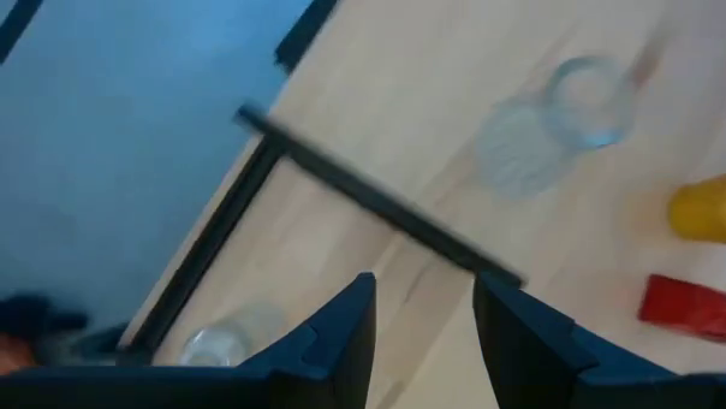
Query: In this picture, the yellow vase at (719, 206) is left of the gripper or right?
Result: right
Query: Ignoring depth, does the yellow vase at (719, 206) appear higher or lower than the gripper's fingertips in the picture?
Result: higher
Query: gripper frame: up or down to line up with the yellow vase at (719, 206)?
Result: down
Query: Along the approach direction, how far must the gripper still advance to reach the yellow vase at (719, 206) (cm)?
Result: 23.1
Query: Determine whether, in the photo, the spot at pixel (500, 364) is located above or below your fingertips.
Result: below
